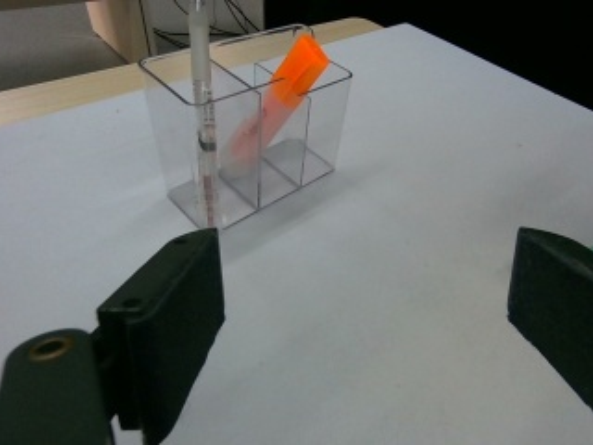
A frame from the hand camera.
<question>Estimate the physical length of the orange highlighter at (302,67) from the picture.
[a] 0.086m
[b] 0.399m
[c] 0.185m</question>
<answer>a</answer>
<question>Estimate depth: the organizer at (260,178).
[a] 0.275m
[b] 0.184m</question>
<answer>a</answer>
<question>Could you tell me how far apart the orange highlighter at (302,67) and the pen at (195,52) really are?
[a] 0.065m
[b] 0.132m</question>
<answer>a</answer>
<question>Tell me the distance from the viewpoint to the pen at (195,52).
[a] 0.504m
[b] 0.241m</question>
<answer>b</answer>
<question>In this picture, how far from the camera is the orange highlighter at (302,67)?
[a] 0.245m
[b] 0.168m
[c] 0.116m
[d] 0.356m</question>
<answer>a</answer>
